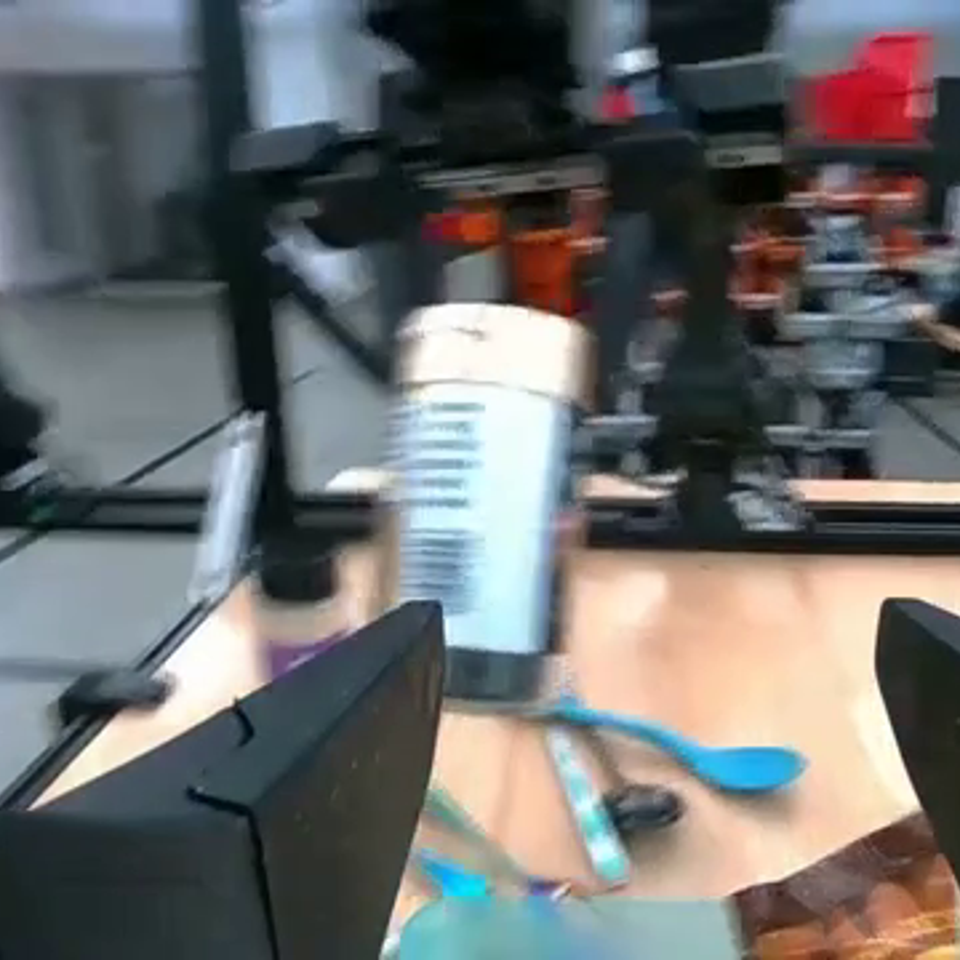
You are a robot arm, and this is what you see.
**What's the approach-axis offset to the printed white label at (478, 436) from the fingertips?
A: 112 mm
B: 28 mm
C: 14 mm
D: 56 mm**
A

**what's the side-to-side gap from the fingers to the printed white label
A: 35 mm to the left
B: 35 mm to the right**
A

